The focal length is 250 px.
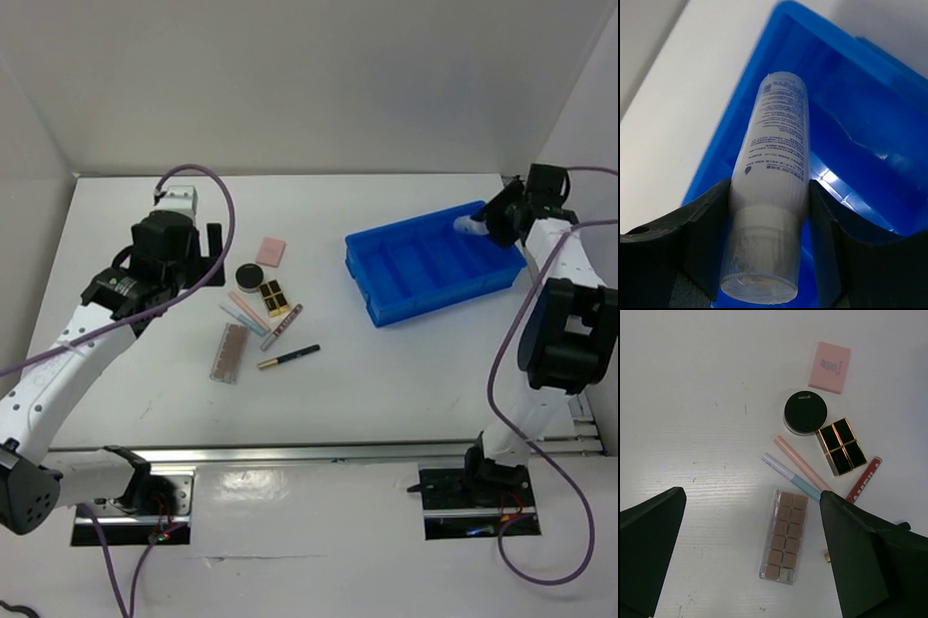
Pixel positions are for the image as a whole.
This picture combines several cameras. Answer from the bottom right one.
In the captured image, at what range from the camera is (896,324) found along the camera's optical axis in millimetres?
419

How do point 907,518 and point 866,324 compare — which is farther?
point 866,324

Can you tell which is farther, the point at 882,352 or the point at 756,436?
the point at 882,352

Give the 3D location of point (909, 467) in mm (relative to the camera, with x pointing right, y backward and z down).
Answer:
(207, -393, 5)

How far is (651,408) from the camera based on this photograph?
38.0 centimetres

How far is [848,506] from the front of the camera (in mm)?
115

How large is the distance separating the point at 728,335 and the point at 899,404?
29.3 cm

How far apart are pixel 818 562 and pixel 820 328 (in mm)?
364

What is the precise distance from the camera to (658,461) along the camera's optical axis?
0.372 m

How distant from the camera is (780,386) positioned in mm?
396

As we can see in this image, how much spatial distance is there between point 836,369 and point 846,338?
0.196 ft

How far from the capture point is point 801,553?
36.8cm

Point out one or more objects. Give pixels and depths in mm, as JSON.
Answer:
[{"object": "red pencil", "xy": [864, 479], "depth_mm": 380}]

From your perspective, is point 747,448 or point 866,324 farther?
point 866,324

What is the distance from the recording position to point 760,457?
0.382m

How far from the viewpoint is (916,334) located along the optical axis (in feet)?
1.374

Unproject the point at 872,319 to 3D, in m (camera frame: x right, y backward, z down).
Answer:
(0.159, -0.417, -0.236)

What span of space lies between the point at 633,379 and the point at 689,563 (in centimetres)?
29.6
